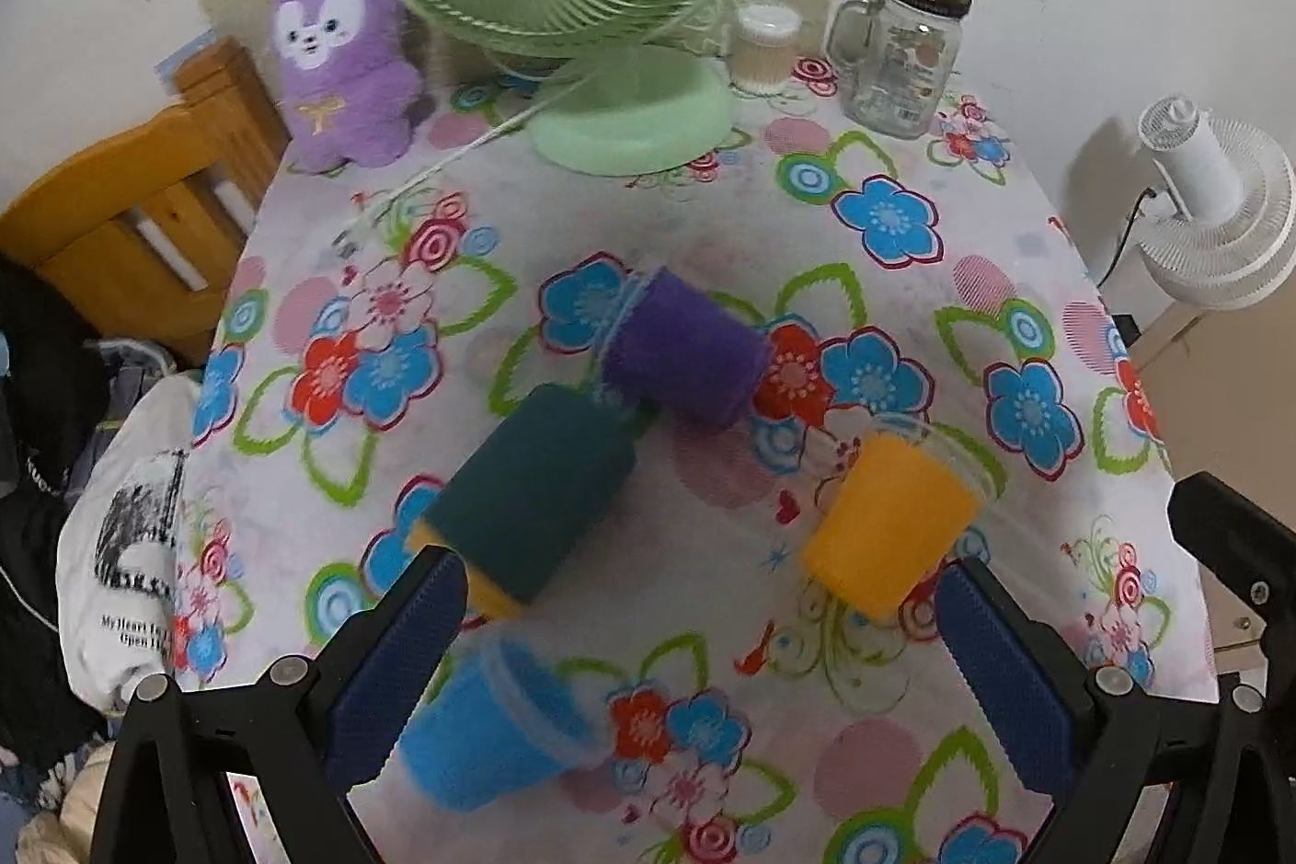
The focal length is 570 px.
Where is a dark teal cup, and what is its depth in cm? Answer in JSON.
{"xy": [536, 494], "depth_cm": 24.3}
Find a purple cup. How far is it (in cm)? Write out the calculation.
Location: (688, 347)
Opposite edges: (622, 319), (753, 399)
Apparent size = √((753 - 622)² + (399 - 319)²) = 153 px
Physical size ≈ 7.4 cm
Distance from the camera = focal length × physical size / apparent size = 570 × 7.4 / 153 = 27.6 cm
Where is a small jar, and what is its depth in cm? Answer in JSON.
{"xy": [766, 48], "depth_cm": 41.0}
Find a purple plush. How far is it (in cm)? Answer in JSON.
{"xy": [338, 52], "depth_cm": 31.5}
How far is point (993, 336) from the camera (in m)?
0.348
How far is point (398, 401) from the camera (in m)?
0.314
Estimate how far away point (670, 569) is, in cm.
27.8
